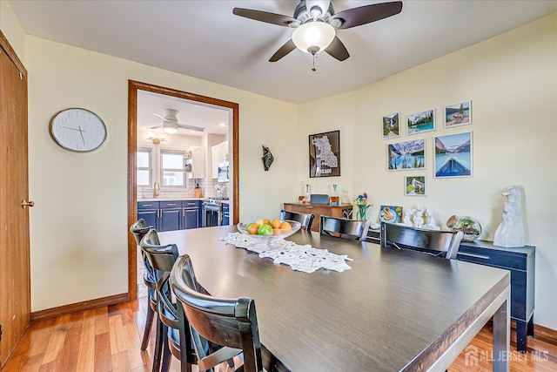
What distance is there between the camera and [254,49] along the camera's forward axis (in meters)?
2.40

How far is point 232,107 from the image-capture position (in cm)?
336

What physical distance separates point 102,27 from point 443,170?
3242mm

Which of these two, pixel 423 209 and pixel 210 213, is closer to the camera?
pixel 423 209

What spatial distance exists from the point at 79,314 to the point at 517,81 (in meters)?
4.20

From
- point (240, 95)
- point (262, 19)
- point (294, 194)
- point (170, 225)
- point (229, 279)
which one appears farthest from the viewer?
point (170, 225)

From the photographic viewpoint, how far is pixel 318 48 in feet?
5.49

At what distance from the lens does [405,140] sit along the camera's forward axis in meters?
2.84

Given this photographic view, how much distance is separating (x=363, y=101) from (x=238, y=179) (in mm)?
1878

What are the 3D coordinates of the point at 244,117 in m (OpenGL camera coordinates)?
(-0.45, 0.93, -3.51)

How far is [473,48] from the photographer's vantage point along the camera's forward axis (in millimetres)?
2324

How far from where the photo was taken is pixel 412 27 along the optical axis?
2031 millimetres

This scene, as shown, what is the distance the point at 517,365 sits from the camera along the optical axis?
1.64 meters

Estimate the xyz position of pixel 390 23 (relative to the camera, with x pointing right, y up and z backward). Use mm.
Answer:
(855, 1238, -1983)

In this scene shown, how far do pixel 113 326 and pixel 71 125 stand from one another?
178 cm

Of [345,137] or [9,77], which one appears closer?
[9,77]

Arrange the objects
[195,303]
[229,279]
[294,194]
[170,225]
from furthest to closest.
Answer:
[170,225] → [294,194] → [229,279] → [195,303]

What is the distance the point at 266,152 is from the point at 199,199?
2798mm

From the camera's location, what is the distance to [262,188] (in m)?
3.68

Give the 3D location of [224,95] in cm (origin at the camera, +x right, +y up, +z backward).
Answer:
(-69, 115, -328)

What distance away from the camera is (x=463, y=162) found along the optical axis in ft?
7.84

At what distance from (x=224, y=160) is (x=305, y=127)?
2086 millimetres
